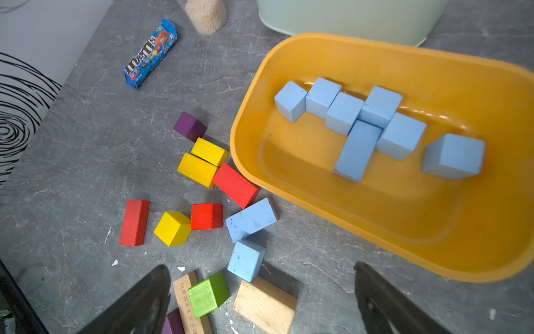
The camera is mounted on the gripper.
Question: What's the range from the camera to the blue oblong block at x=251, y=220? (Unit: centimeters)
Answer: 22.4 centimeters

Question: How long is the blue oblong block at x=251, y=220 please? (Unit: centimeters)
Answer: 6.0 centimeters

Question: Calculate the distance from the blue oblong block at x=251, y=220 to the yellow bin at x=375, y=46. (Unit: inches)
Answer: 8.3 inches

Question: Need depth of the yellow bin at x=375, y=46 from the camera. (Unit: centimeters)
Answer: 17.8 centimeters

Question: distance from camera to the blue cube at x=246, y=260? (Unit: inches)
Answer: 7.9 inches

